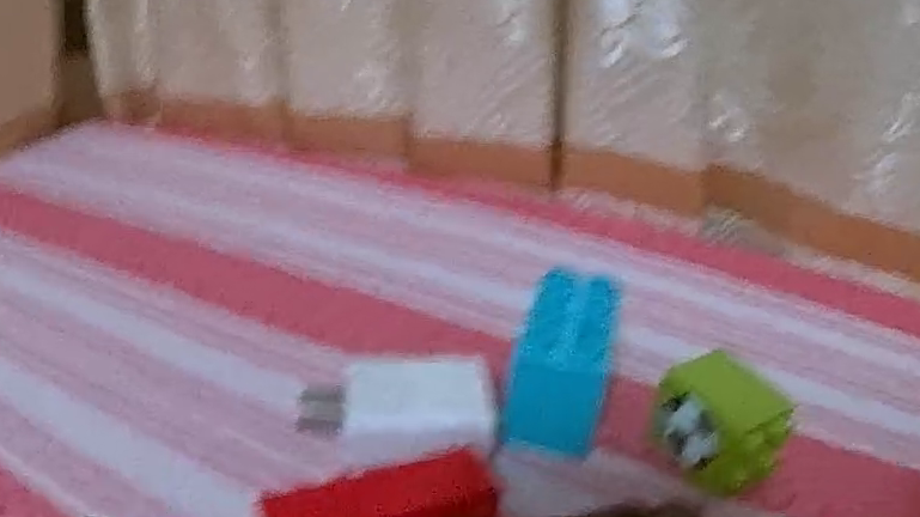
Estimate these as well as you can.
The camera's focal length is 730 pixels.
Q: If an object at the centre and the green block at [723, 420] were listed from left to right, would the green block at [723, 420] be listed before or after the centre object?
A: after
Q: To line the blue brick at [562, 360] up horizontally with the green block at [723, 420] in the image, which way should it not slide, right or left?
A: left
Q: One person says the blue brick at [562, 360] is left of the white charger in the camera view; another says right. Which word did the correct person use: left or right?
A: right
